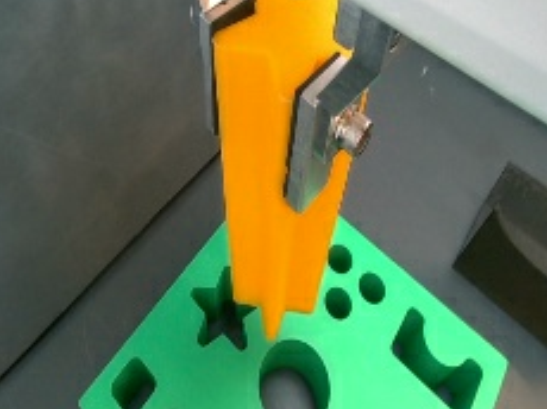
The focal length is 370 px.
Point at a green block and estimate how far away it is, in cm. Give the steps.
Pixel: (405, 391)
Opposite edges: (103, 372), (503, 372)
Span in pixels = 503 - 103 = 400 px
Physical span ≈ 30.0 cm
Depth = focal length · physical span / span in pixels = 370 · 30.0 / 400 = 27.8 cm
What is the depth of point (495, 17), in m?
0.064
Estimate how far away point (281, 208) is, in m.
0.151
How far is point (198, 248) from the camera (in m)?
0.379
